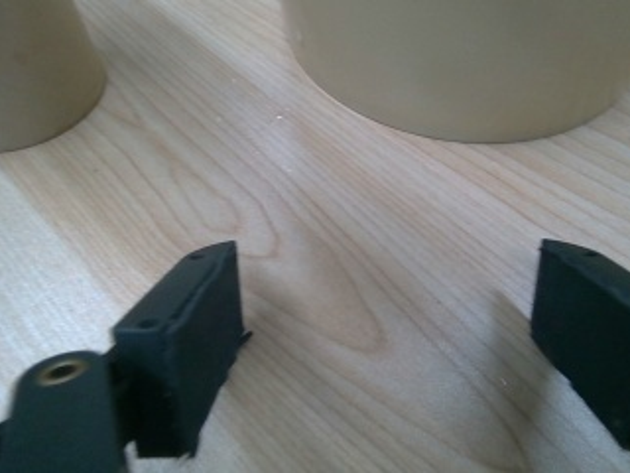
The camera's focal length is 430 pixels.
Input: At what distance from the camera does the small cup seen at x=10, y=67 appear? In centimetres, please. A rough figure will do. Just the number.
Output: 12
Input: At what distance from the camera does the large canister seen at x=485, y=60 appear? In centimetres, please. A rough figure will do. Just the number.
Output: 11
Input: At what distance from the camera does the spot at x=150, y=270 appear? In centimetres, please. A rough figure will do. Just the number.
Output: 12
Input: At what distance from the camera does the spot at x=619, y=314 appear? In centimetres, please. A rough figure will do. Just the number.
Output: 6
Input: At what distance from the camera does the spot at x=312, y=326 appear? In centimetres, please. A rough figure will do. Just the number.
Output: 11
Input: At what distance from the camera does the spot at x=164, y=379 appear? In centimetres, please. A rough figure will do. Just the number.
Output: 6
